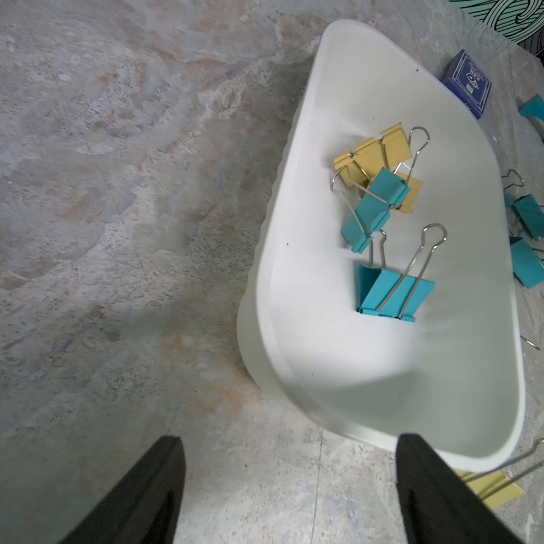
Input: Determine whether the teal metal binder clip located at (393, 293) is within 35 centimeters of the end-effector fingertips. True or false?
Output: True
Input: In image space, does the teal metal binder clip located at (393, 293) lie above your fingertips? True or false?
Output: True
